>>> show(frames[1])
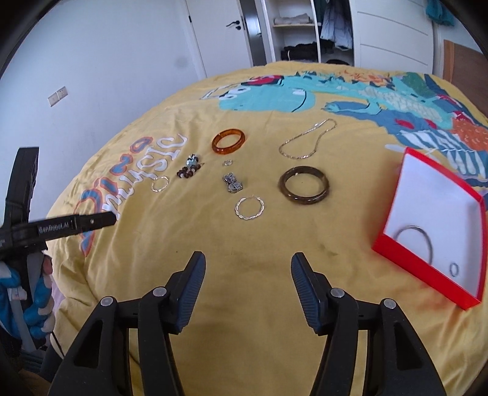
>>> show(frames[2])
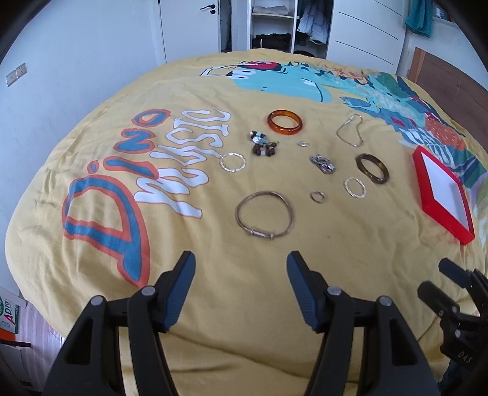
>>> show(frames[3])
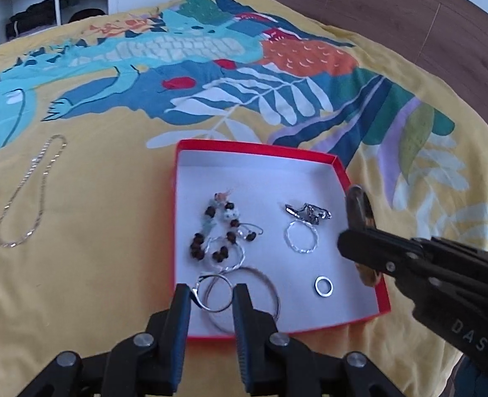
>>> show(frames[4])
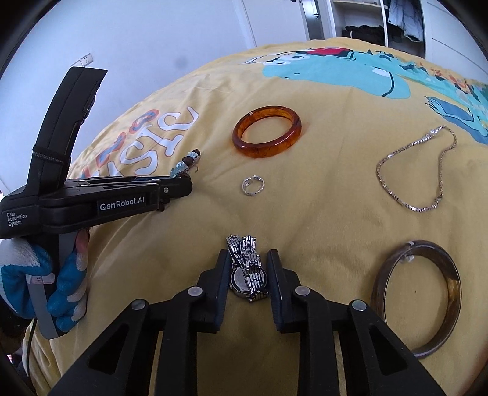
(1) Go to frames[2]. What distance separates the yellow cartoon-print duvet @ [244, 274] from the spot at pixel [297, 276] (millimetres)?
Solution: Just about 94 millimeters.
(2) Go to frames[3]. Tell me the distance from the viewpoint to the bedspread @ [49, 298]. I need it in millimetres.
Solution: Estimated at 169 millimeters.
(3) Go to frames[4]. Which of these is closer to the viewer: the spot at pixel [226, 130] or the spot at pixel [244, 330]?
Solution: The nearer one is the spot at pixel [244, 330].
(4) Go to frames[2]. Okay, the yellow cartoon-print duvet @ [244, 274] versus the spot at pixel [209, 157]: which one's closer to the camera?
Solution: The yellow cartoon-print duvet @ [244, 274] is in front.
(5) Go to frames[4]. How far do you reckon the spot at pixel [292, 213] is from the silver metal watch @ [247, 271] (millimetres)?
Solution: Around 48 millimeters.
